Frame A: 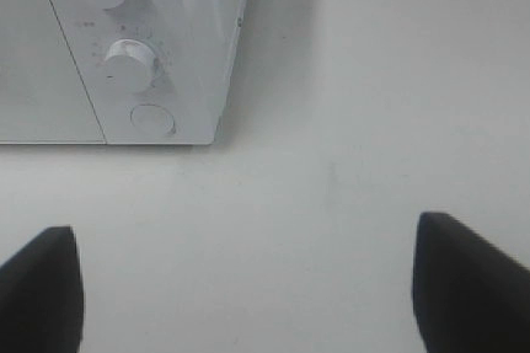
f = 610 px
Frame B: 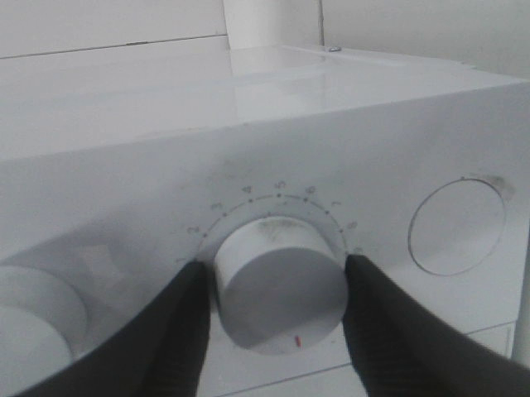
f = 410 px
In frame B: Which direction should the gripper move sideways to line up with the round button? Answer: right
